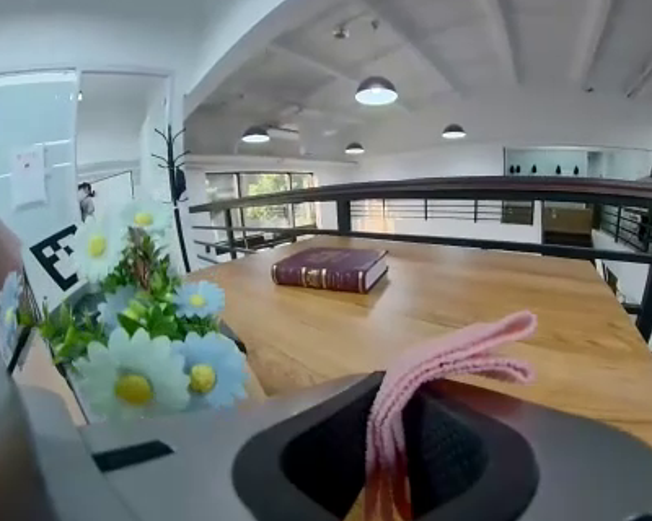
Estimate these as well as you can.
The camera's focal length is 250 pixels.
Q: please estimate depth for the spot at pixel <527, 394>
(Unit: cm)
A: 16.3cm
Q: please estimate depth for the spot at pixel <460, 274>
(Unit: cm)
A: 47.3cm
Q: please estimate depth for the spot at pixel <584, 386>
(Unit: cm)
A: 14.1cm
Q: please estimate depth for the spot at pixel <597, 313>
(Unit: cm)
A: 22.9cm
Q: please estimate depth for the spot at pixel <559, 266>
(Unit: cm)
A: 42.4cm
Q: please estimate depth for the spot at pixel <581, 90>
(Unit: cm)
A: 243.5cm
